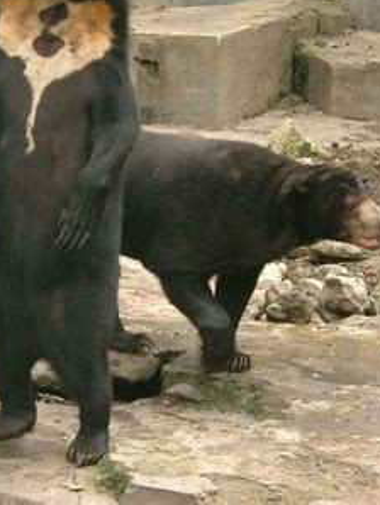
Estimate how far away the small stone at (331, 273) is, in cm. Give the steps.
Endpoints: (312, 276), (350, 271)
True size ≈ 15.2 cm
Size in the image = √((350 − 312)² + (276 − 271)²) = 38 px
Focal length ≈ 1740 px
Distance from the camera = focal length × true size / size in the image = 1740 × 15.2 / 38 = 696.0 cm
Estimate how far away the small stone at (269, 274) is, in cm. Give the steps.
Endpoints: (257, 282), (287, 268)
True size ≈ 13.2 cm
Size in the image = √((287 − 257)² + (282 − 268)²) = 33 px
Distance from the camera = focal length × true size / size in the image = 1740 × 13.2 / 33 = 696.0 cm
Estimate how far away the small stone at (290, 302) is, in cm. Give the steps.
Endpoints: (265, 302), (317, 302)
True size ≈ 19.2 cm
Size in the image = 317 − 265 = 52 px
Distance from the camera = focal length × true size / size in the image = 1740 × 19.2 / 52 = 642.5 cm
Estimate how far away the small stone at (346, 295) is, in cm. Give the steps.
Endpoints: (317, 298), (369, 298)
True size ≈ 19.1 cm
Size in the image = 369 − 317 = 52 px
Distance from the camera = focal length × true size / size in the image = 1740 × 19.1 / 52 = 639.1 cm
